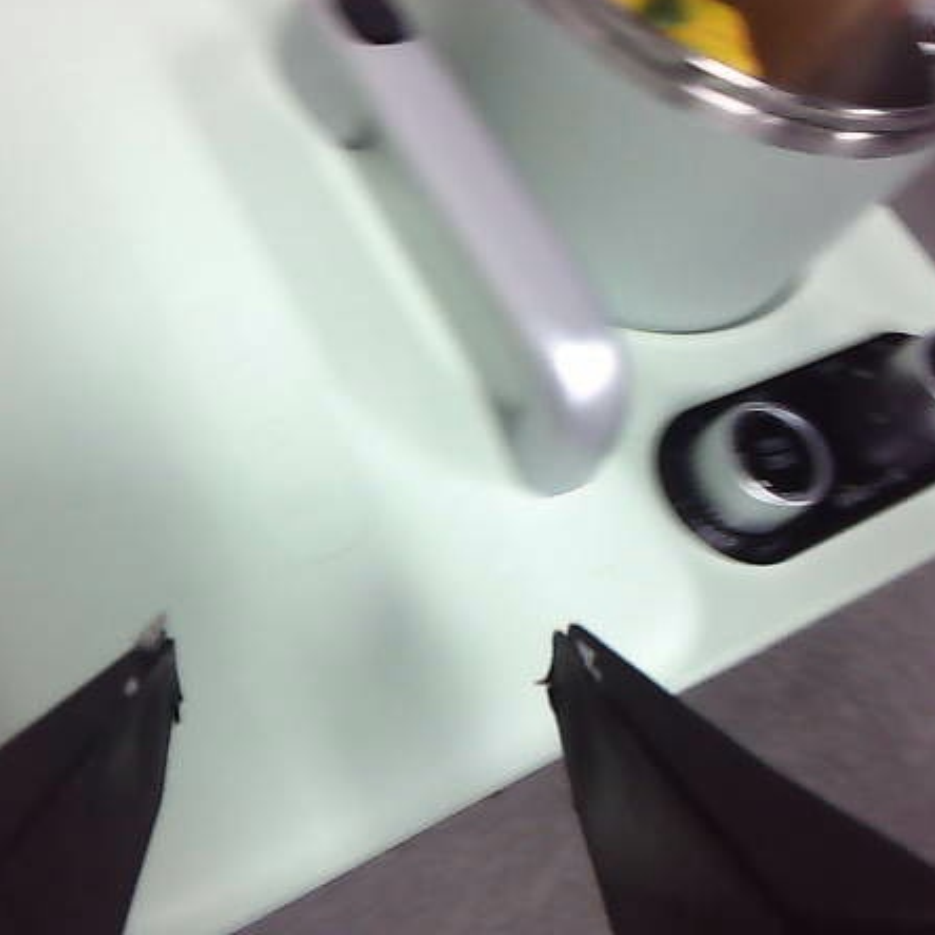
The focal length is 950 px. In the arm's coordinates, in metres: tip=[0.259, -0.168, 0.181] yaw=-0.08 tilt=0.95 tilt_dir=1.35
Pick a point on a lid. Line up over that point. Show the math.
Lid: pixel (794, 17)
Going straight down, the gripper lands at: (301, 752)
Error right in the image ≈ 0.142 m
Error up in the image ≈ 0.222 m
Image right, in the arm's axes = (cos(yaw), sin(yaw)) = (cos(-0.08), sin(-0.08)) = (0.997, -0.080)
Image up, in the arm's axes = (-sin(yaw), cos(yaw)) = (0.080, 0.997)
Move = error right · image right + error up · image up = 0.142 · (0.997, -0.080) + 0.222 · (0.080, 0.997) = (0.159, 0.210) m
Goal = tip + move = (0.259, -0.168) + (0.159, 0.210) = (0.418, 0.042) m
Distance to move = √(0.159² + 0.210²) = 0.263 m
Already lined up (within 0.02 m)? 0.263 ≥ 0.02, so no
